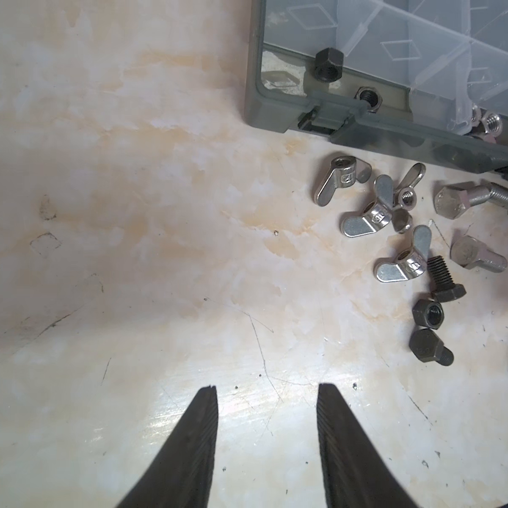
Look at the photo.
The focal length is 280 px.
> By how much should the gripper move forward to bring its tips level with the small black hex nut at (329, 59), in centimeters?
Roughly 17.5 cm.
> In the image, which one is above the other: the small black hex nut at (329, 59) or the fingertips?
In the image, the small black hex nut at (329, 59) is above the fingertips.
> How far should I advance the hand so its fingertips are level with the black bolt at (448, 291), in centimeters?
12.0 cm along the approach axis.
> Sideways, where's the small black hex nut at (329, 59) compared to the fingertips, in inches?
About 1.9 in to the right, I think.
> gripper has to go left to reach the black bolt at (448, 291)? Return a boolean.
false
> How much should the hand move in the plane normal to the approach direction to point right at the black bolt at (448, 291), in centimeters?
Go 14.6 cm to the right and 4.3 cm down.
